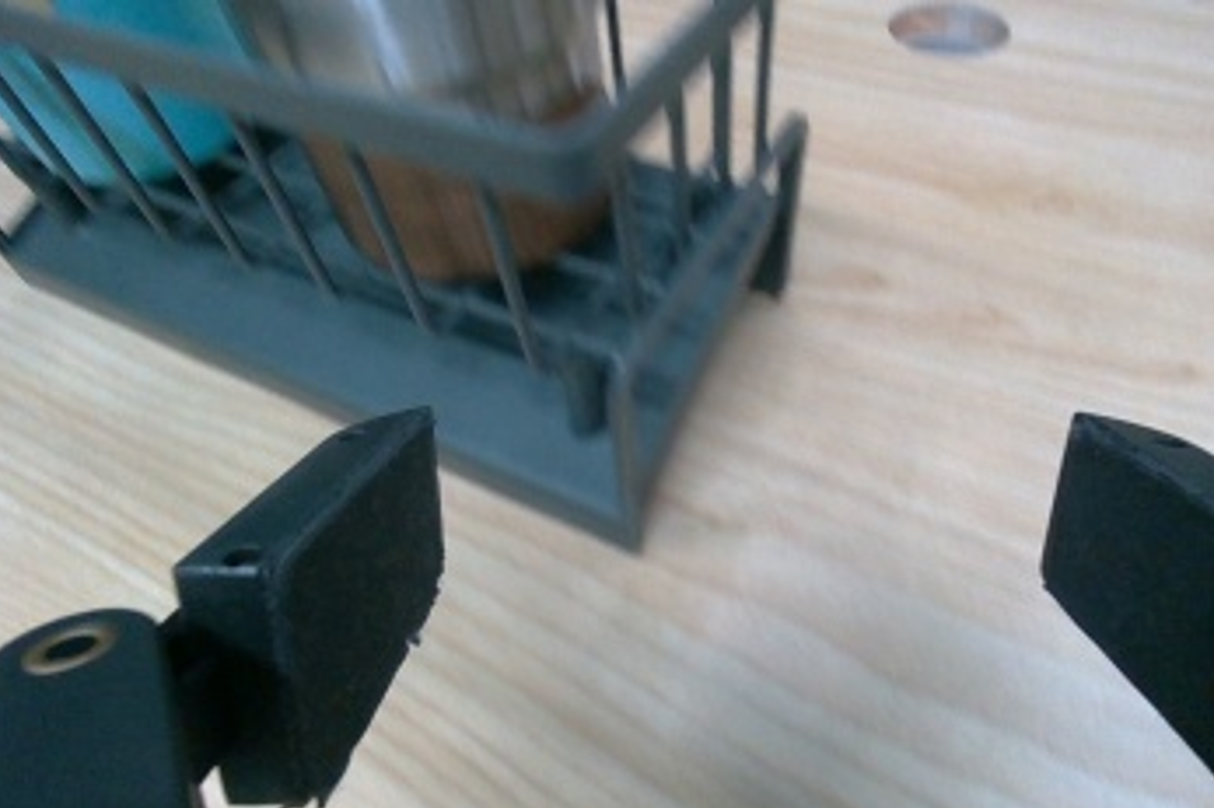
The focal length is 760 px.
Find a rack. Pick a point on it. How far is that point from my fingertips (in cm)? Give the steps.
Where the fingertips would meet: at (727, 463), depth ≈ 11.2 cm
Rack: at (481, 355), depth ≈ 18.7 cm
Forward = object depth - fingertip depth = 18.7 - 11.2 = 7.5 cm
Right of the fingertips ≈ -5.4 cm
Down from the fingertips ≈ -2.2 cm
Distance = sqrt(forward^2 + right^2 + down^2) = sqrt(7.5^2 + (-5.4)^2 + (-2.2)^2) = 9.5 cm
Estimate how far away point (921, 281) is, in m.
0.226
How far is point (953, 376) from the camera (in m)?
0.203
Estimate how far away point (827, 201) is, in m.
0.252
